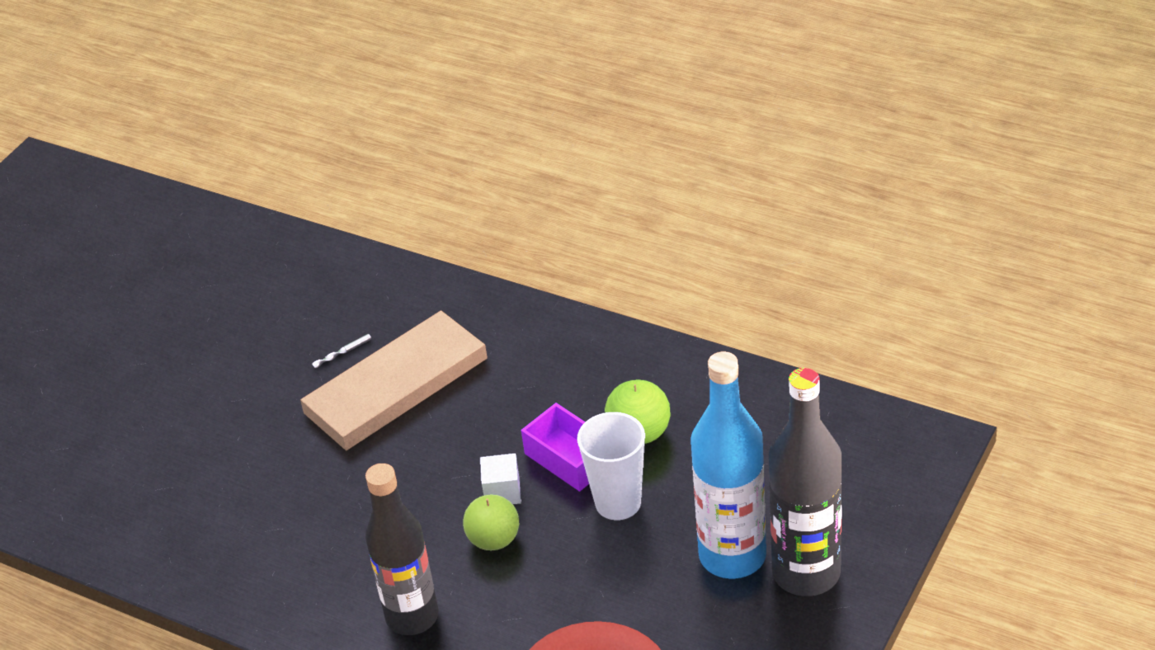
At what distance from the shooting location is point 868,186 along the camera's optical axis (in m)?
3.862

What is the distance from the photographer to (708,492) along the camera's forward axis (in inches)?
85.12

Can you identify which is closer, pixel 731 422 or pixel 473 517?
pixel 731 422

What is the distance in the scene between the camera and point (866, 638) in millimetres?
2174

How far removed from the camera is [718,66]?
4176 mm

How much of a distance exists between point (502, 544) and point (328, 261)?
58.2 cm

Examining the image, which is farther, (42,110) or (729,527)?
(42,110)

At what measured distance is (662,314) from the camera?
3.655 metres

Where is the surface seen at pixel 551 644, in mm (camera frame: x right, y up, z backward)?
(-28, -345, -2189)

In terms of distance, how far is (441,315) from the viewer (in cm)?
256.2

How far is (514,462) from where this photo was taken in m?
2.348

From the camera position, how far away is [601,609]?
7.329ft

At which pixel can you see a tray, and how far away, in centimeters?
(557,445), 241.4 centimeters

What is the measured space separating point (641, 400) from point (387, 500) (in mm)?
389

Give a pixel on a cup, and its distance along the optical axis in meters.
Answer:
(614, 463), 2.242 meters

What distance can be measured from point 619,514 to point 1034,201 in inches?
68.45

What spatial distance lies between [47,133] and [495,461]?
2182 mm

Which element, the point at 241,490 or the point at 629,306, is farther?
the point at 629,306

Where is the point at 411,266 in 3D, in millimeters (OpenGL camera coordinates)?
(-219, 77, -2672)
